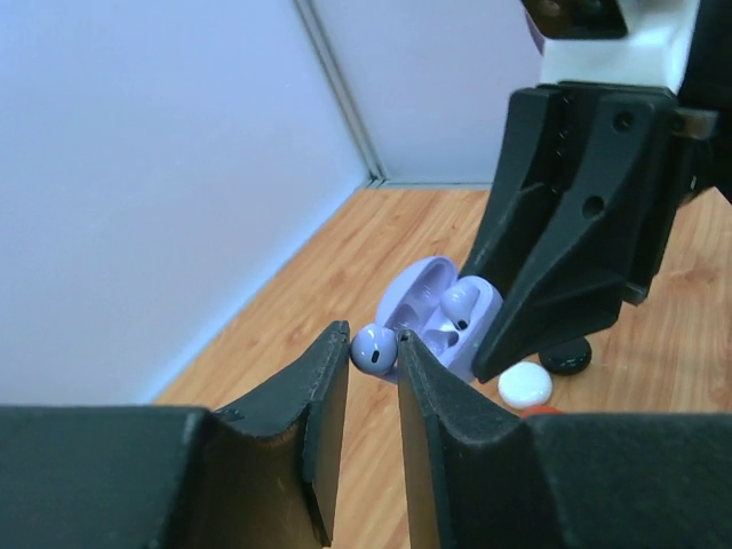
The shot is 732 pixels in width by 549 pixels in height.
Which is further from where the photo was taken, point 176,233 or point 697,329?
point 176,233

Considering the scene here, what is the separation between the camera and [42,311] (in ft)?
1.833

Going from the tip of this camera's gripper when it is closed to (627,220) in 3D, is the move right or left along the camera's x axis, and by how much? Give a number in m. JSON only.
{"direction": "right", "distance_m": 0.103}

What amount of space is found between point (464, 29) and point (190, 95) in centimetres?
42.6

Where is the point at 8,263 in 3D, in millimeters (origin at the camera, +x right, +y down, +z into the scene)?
(-436, -18, 528)

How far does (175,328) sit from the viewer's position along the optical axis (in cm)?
69.4

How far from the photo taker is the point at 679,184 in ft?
0.599

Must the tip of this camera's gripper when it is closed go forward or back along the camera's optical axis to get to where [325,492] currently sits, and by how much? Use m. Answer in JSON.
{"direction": "back", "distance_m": 0.045}

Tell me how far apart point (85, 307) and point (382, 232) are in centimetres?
45.0

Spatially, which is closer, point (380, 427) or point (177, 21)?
point (380, 427)

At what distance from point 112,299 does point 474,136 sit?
0.637 meters

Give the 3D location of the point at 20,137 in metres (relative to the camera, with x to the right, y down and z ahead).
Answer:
(-0.417, -0.166, 0.521)

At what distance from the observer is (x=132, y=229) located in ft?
2.060

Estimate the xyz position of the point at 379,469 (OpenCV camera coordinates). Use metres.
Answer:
(0.006, 0.185, 0.432)

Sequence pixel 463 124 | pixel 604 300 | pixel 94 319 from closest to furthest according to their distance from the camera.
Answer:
pixel 604 300, pixel 94 319, pixel 463 124

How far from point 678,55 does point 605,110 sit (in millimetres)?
37

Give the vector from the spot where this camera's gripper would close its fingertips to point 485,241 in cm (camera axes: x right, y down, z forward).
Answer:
(5.1, -3.5, 5.2)

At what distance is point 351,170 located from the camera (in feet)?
3.104

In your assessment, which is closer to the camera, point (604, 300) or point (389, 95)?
point (604, 300)

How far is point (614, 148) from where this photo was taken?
16.8 centimetres

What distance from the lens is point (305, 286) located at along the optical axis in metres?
0.726

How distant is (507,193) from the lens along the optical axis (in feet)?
0.663

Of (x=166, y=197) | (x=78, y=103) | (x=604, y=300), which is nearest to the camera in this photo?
(x=604, y=300)

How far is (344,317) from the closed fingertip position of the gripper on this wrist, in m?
0.481

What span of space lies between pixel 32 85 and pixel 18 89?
0.016 metres

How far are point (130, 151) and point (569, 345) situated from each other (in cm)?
60.7

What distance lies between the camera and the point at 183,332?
705 mm
